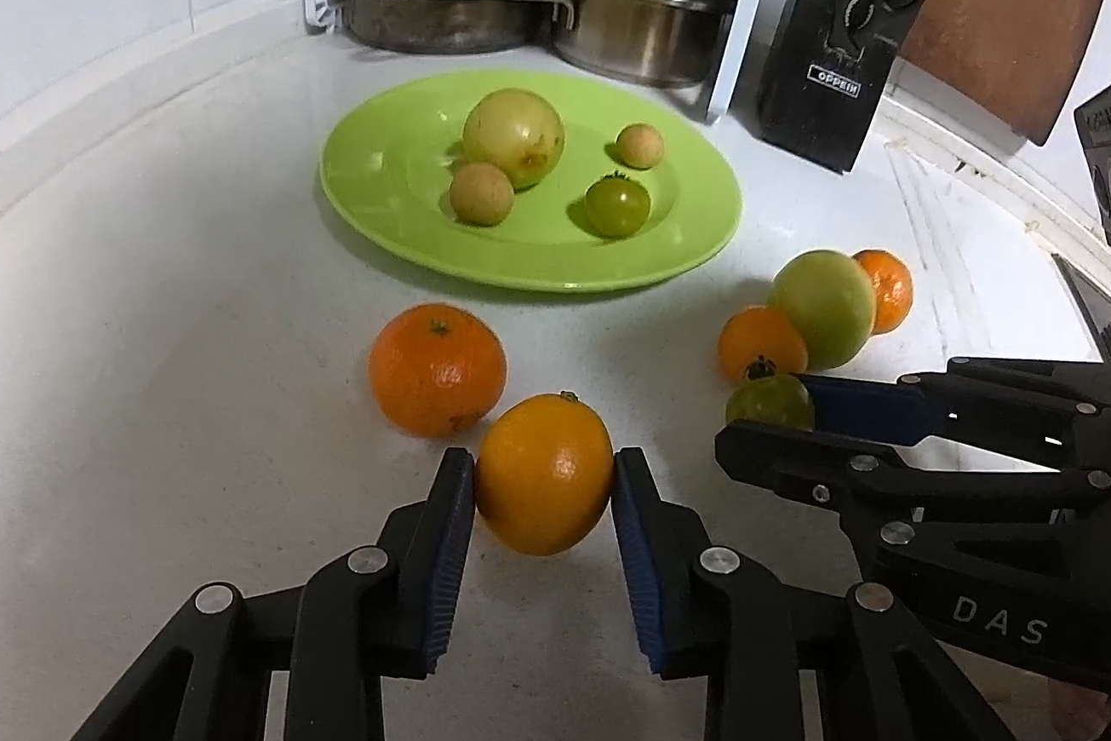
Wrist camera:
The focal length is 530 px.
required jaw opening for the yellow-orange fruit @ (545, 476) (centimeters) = 3.0
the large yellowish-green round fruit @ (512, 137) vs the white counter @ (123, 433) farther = large yellowish-green round fruit
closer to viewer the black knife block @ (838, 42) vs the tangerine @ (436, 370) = tangerine
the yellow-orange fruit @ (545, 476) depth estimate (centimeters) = 10.7
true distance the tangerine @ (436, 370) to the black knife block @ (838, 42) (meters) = 0.362
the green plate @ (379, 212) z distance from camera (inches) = 8.4
